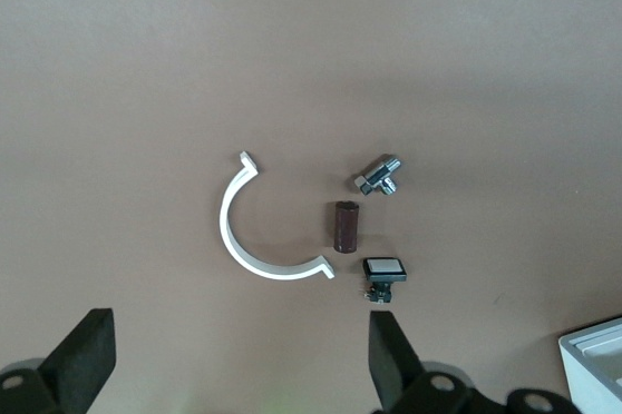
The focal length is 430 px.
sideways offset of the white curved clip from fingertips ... right by 7.1 centimetres
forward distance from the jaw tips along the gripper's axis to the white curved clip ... 38.9 centimetres
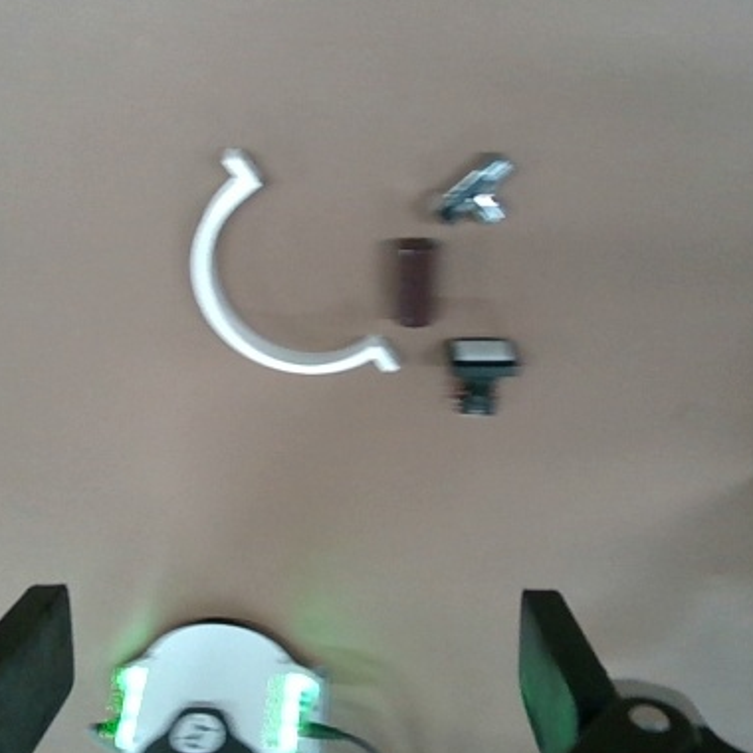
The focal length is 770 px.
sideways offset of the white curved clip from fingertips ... right by 3.0 centimetres
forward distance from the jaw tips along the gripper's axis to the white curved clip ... 42.6 centimetres
